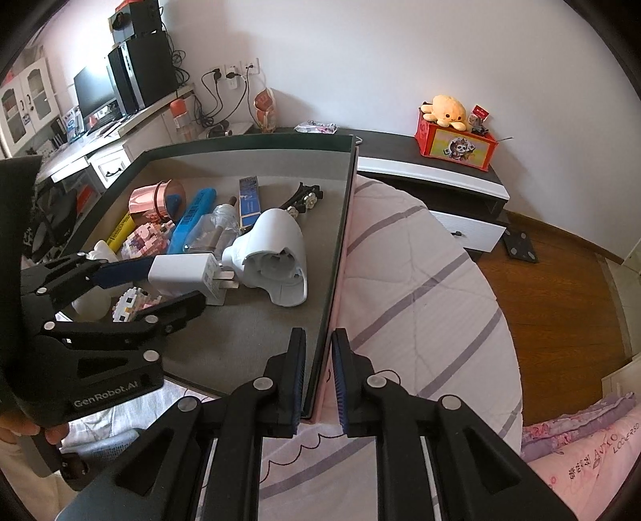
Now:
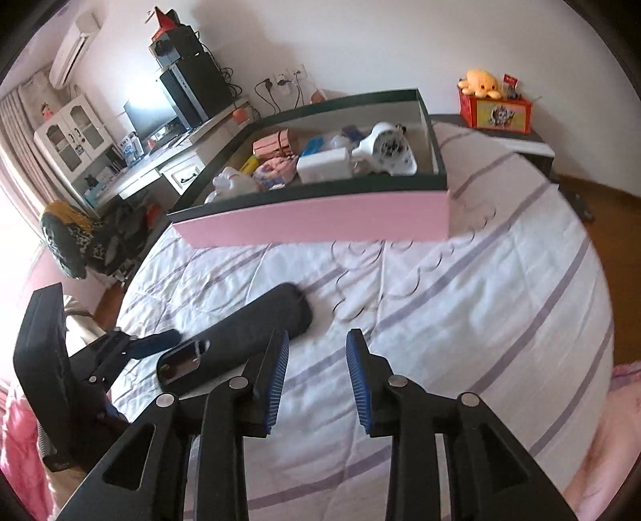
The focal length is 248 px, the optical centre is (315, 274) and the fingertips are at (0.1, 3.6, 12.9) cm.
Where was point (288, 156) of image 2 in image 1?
[163, 223]
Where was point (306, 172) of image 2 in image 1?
[159, 283]
